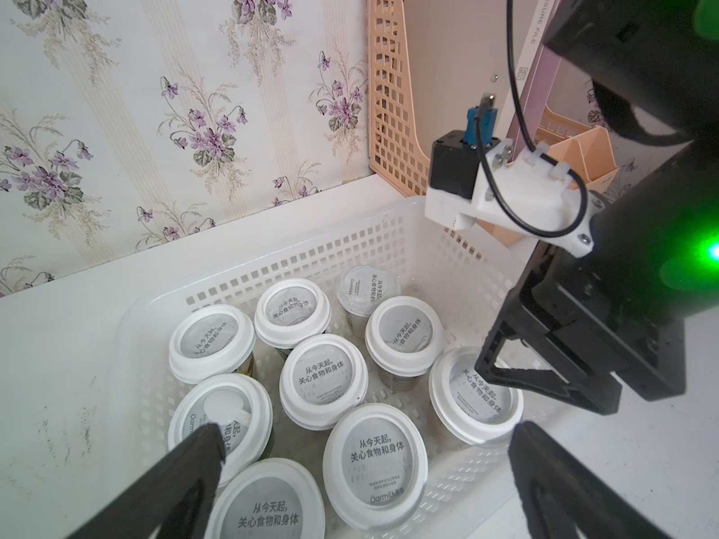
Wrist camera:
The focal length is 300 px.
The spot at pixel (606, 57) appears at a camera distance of 9.5 cm.
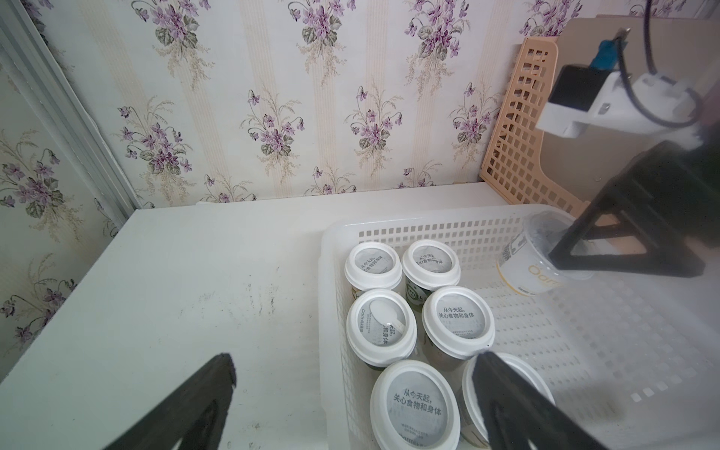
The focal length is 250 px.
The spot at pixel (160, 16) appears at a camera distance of 39.8 cm.
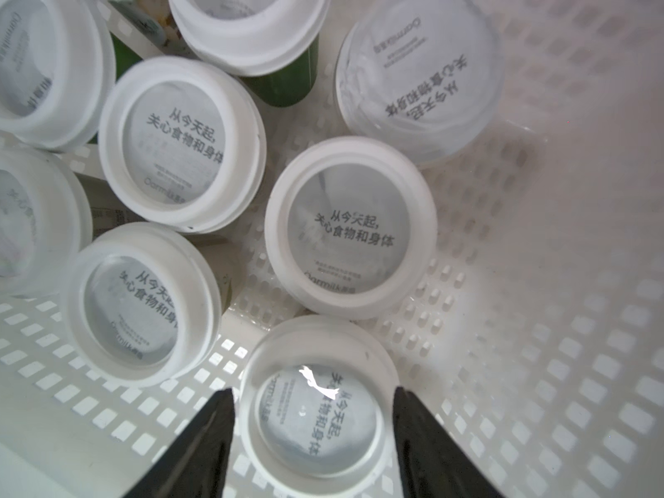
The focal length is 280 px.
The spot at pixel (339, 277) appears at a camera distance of 11.9 cm.
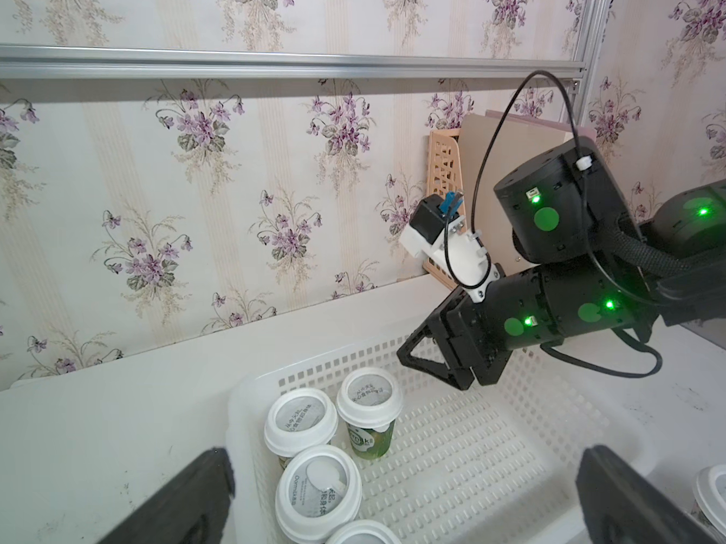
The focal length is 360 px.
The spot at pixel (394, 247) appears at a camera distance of 76.6 cm.
